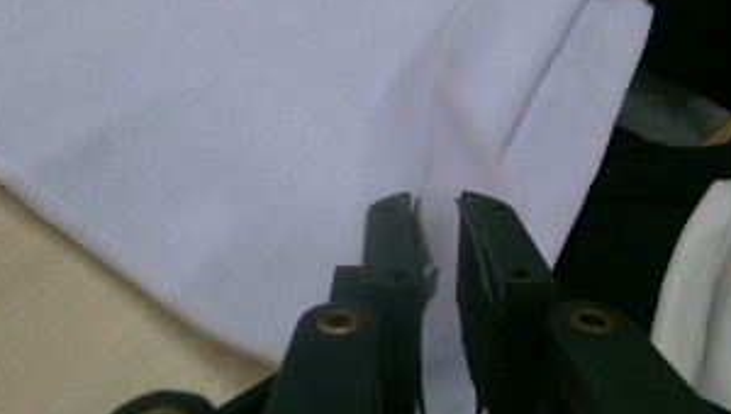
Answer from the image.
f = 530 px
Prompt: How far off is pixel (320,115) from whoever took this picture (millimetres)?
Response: I'd estimate 229 mm.

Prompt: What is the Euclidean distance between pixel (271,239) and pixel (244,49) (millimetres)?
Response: Roughly 103 mm.

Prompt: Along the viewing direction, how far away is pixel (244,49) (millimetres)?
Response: Maybe 243 mm.

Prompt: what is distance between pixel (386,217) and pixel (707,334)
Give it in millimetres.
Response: Looks like 223 mm.

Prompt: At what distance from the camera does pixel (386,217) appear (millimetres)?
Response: About 101 mm from the camera.

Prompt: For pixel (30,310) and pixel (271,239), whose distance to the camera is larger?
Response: Pixel (271,239) lies farther out.

